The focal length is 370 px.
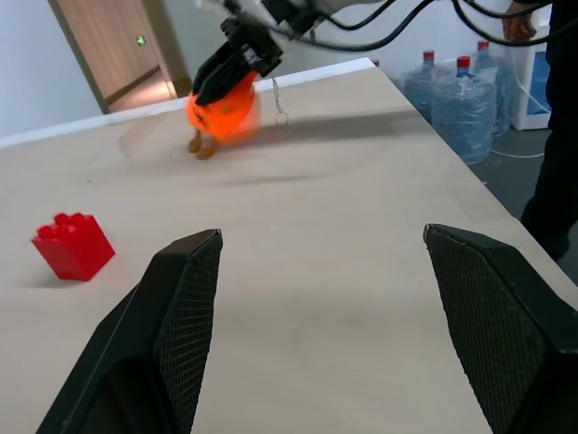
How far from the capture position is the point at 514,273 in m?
0.068

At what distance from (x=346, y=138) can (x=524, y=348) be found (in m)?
0.344

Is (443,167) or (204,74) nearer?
(443,167)

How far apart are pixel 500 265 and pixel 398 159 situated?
0.264 m

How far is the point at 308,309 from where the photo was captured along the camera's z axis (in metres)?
0.196

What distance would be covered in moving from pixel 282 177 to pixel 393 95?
0.770 ft

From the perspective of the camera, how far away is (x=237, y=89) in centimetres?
39.8

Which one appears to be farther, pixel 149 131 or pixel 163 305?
pixel 149 131

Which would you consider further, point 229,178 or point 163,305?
point 229,178

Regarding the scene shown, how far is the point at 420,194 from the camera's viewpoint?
26.9 centimetres

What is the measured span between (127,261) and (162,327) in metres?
0.243

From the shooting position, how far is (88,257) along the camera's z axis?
0.879 feet

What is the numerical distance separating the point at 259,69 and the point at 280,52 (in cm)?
2.6

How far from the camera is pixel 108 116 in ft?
2.405

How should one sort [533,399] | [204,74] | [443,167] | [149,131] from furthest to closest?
1. [149,131]
2. [204,74]
3. [443,167]
4. [533,399]

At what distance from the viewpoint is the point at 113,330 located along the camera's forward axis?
2.42 inches

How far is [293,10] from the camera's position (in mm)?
328

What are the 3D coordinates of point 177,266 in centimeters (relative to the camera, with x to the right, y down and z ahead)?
(-2.2, 1.0, 7.3)

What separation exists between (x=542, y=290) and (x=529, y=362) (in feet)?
0.043

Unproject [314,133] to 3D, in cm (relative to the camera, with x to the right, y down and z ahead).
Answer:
(2.8, -9.4, 41.8)

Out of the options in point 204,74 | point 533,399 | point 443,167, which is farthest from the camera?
point 204,74

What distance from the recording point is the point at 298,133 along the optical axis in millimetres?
425

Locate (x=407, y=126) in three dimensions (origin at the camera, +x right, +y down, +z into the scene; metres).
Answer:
(0.122, -0.095, 0.383)
